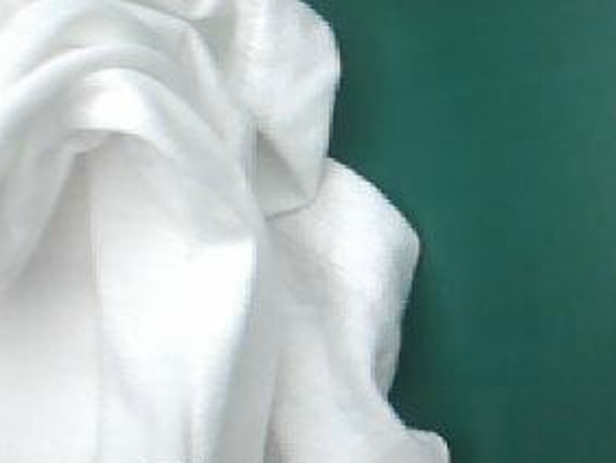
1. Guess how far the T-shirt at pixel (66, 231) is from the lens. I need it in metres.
Approx. 0.202 metres.
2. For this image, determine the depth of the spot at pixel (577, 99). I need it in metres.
Approx. 0.210 metres.
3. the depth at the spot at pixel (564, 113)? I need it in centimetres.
Approx. 21.2 centimetres.
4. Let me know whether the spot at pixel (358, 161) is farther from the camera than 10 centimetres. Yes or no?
Yes.
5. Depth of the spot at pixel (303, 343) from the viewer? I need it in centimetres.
Approx. 20.4 centimetres.
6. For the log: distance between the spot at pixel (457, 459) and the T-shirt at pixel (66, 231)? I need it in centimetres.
Approx. 9.0 centimetres.
